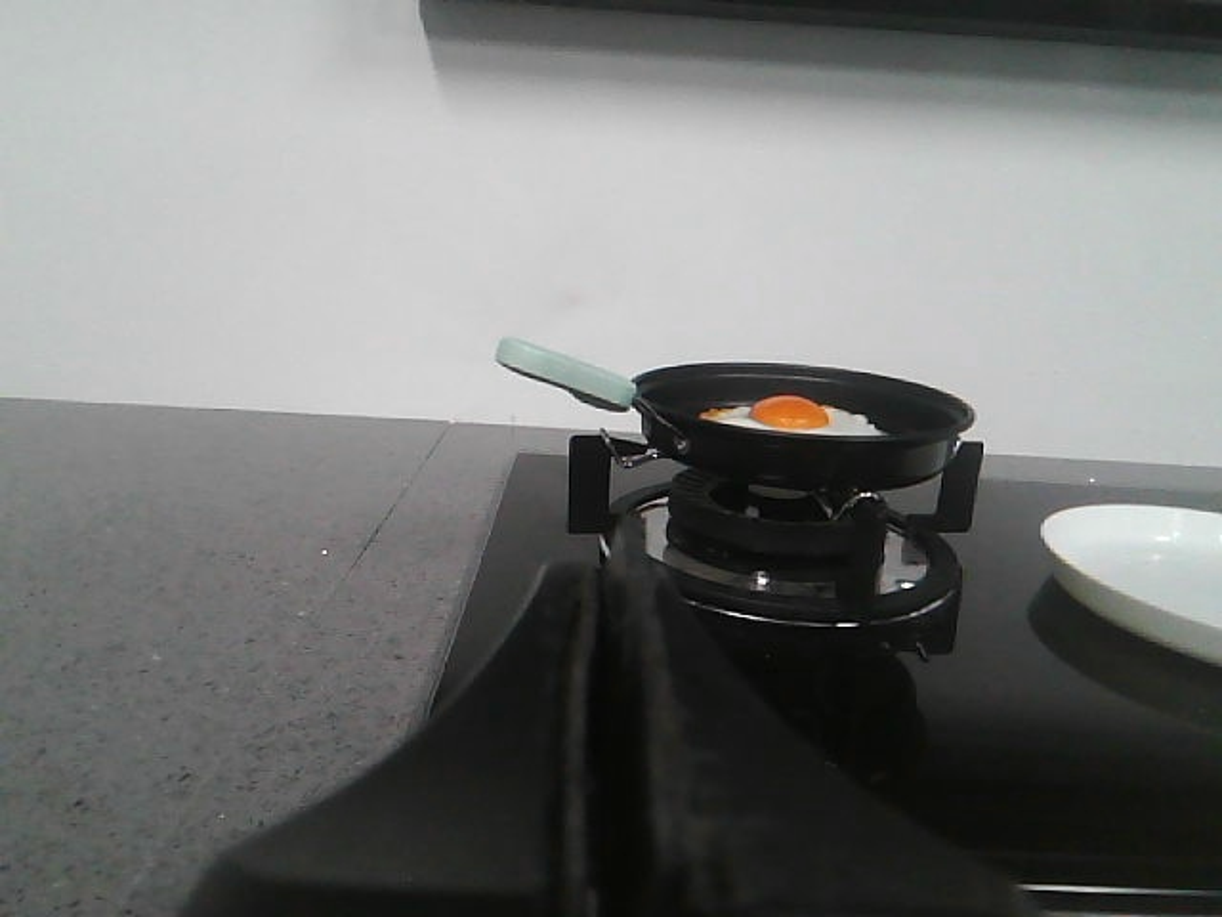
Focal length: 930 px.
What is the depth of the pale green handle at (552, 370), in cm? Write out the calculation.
Real size ≈ 6.1 cm
Edge pixels: (497, 350), (632, 399)
Size in the image = sqrt((632 - 497)^2 + (399 - 350)^2) = 144 px
Distance from the camera = focal length * real size / size in the image = 930 * 6.1 / 144 = 39.4 cm
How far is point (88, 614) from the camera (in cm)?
38.9
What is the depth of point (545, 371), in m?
0.379
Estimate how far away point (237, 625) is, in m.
0.385
